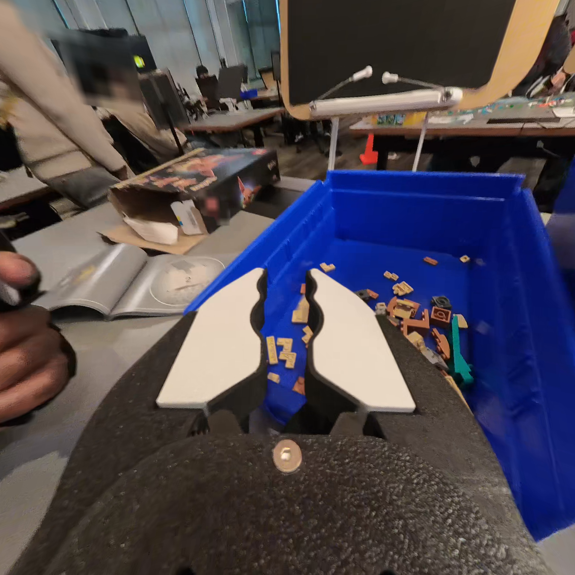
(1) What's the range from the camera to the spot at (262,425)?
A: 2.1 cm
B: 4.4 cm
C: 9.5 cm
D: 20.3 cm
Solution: D
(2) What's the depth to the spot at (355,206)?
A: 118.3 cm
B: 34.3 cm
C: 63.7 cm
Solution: B
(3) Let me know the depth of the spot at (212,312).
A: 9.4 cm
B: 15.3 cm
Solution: A
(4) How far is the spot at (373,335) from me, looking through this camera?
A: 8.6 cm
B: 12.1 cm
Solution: A
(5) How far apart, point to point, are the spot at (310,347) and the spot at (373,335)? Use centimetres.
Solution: 2.4 cm
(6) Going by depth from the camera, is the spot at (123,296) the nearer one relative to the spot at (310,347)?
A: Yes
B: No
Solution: B
